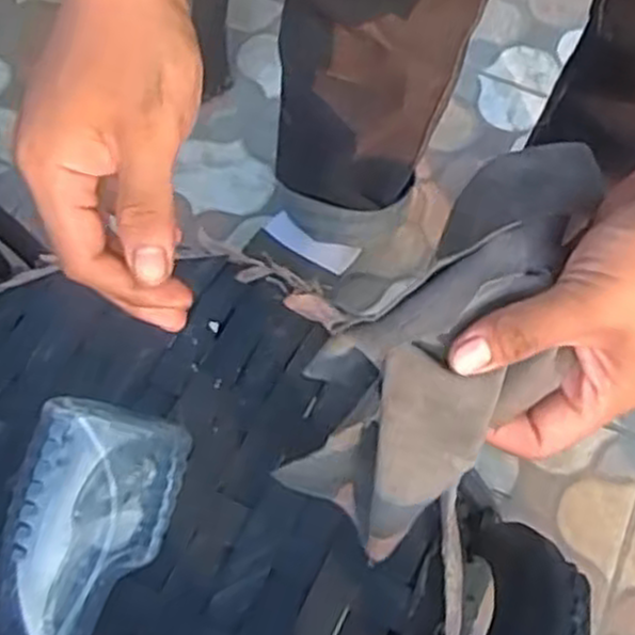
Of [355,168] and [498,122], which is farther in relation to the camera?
[498,122]

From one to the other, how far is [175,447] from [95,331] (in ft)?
0.374

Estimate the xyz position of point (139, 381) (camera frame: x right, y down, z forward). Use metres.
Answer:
(-0.125, 0.044, 0.595)

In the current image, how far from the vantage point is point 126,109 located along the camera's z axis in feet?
1.060

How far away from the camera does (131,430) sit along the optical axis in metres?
0.539

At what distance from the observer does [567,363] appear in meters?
0.355

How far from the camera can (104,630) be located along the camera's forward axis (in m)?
0.540

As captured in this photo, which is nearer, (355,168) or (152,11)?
(152,11)

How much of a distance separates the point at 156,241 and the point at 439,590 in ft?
1.041

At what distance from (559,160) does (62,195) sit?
0.728ft

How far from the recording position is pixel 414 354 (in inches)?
14.17

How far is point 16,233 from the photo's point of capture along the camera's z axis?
82.9 cm

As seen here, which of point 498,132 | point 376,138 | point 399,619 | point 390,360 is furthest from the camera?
point 498,132

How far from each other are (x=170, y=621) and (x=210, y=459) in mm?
103

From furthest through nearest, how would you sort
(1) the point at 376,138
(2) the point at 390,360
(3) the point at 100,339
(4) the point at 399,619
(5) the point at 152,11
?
(1) the point at 376,138 > (3) the point at 100,339 > (4) the point at 399,619 > (2) the point at 390,360 > (5) the point at 152,11

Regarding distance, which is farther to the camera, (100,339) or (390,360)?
(100,339)

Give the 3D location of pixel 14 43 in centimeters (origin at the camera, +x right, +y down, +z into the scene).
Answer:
(-41.5, -37.7, 112.8)

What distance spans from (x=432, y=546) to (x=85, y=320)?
290 mm

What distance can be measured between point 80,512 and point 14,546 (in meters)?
0.043

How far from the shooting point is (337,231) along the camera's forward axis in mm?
877

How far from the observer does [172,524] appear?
56.2cm

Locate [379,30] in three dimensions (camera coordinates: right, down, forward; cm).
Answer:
(4.7, -21.8, 61.4)

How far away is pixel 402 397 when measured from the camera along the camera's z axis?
0.370m
